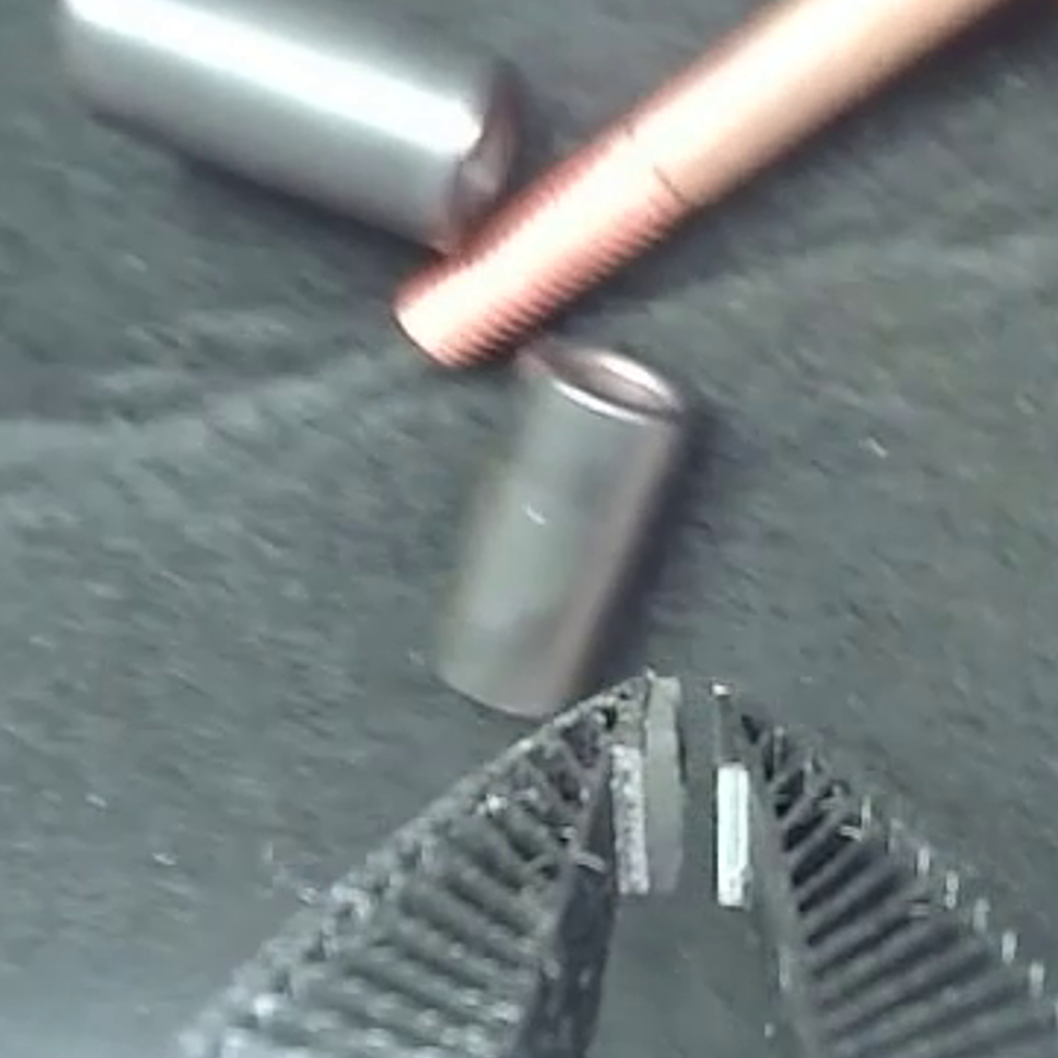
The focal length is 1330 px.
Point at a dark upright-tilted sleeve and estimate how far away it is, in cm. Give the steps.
Pixel: (561, 523)
Endpoints: (507, 714), (618, 355)
Apparent size = sqrt((618 - 507)^2 + (714 - 355)^2) = 376 px
Real size: about 4.3 cm
Distance = focal length * real size / apparent size = 1330 * 4.3 / 376 = 15.2 cm
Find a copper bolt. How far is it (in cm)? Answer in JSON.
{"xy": [772, 80], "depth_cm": 12.3}
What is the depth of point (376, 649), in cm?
16.1
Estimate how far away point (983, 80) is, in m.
0.128
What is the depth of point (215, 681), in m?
0.167
